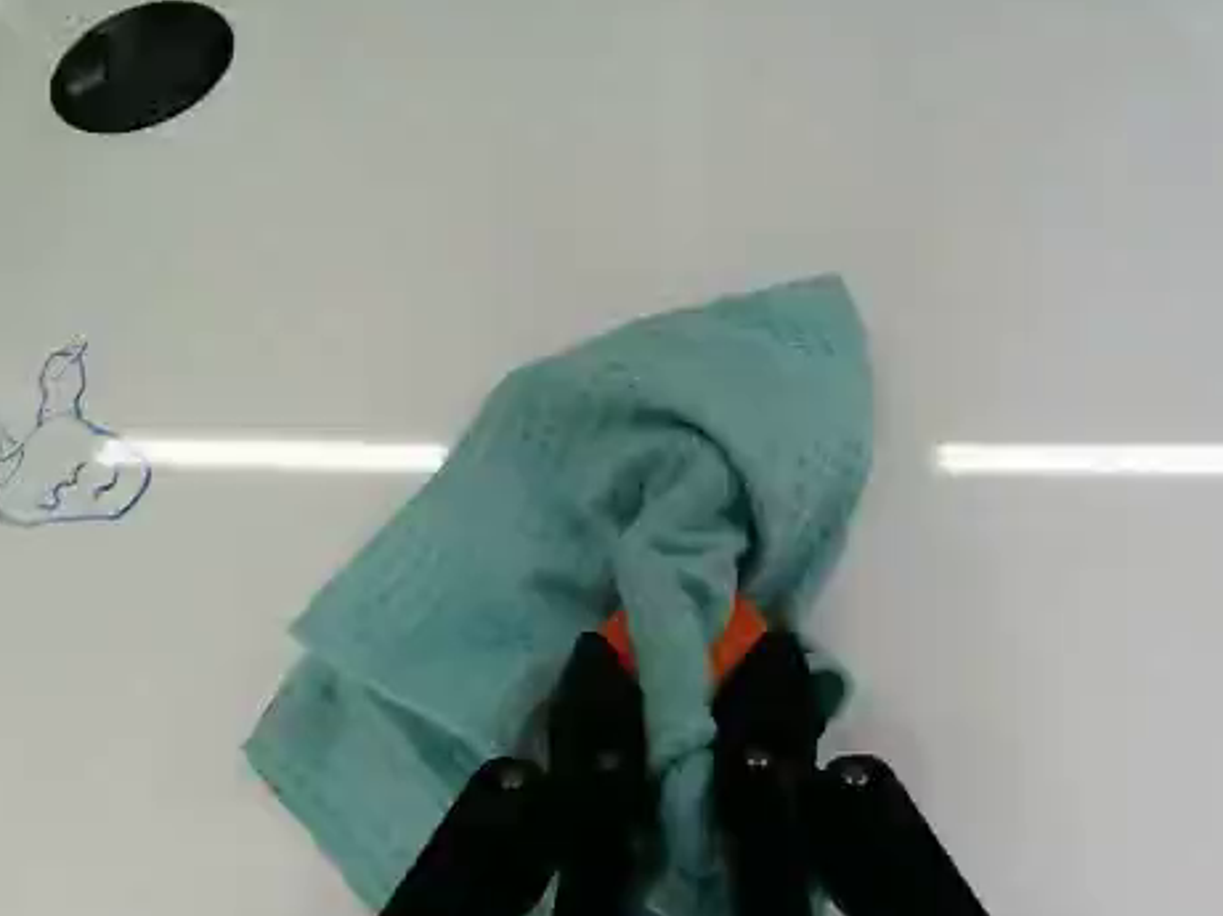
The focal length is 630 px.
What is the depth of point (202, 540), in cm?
22.1
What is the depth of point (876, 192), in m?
0.267
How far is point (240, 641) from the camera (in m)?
0.209
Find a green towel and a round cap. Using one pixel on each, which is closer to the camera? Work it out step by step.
Green towel: at (529, 537), depth ≈ 18.8 cm
Round cap: at (141, 67), depth ≈ 29.6 cm
Depths: 18.8 < 29.6
Closer: green towel
